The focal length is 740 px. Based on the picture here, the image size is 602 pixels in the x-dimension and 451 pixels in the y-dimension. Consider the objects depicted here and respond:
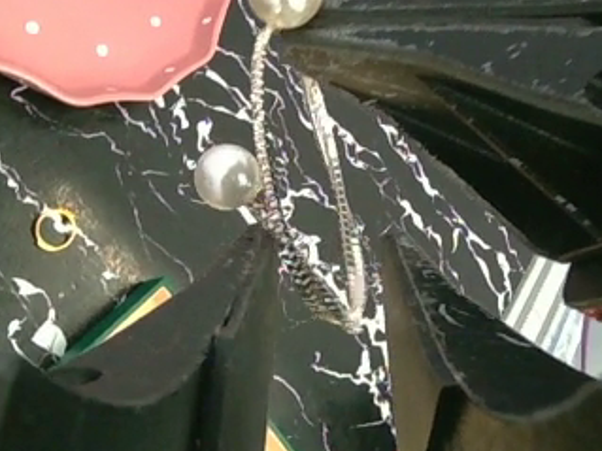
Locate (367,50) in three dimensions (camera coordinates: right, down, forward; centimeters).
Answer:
(1.3, -3.5, 14.2)

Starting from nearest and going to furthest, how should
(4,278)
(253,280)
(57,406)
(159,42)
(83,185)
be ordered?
1. (57,406)
2. (253,280)
3. (4,278)
4. (83,185)
5. (159,42)

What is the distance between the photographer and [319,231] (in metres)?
0.52

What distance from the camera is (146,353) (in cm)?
8.3

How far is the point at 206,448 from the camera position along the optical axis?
0.06 metres

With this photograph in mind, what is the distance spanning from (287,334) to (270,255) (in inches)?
14.70

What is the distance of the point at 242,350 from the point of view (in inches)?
3.32

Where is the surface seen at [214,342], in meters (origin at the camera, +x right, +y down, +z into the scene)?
(-0.010, 0.013, 0.086)

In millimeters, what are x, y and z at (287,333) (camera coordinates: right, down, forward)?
(-8, 69, 492)

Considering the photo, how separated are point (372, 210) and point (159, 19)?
212mm

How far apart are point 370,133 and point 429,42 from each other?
44.3 cm

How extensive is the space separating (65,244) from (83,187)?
0.03 metres

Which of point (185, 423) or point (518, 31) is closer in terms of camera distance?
point (185, 423)

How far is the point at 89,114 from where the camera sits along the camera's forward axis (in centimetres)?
42.9

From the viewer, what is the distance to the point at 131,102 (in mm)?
446

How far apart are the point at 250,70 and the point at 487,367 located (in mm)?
450

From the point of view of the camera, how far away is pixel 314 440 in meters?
0.49

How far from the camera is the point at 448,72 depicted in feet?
0.44

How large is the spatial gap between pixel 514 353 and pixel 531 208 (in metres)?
0.09

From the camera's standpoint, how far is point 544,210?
161 mm

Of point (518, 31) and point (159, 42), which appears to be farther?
point (159, 42)

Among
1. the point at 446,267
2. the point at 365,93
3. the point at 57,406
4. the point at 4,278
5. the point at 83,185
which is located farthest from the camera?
the point at 446,267

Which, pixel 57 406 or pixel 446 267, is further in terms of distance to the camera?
pixel 446 267
